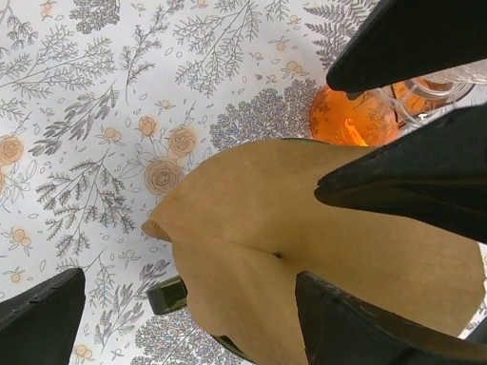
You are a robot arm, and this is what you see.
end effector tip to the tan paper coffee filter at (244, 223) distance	4.0 centimetres
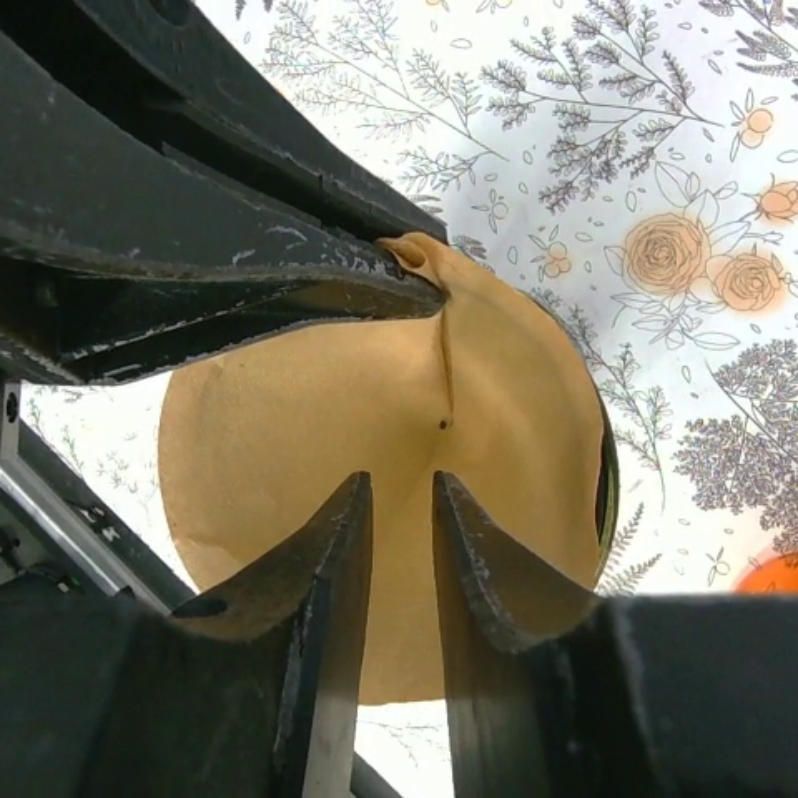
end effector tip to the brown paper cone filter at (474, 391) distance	3.3 centimetres
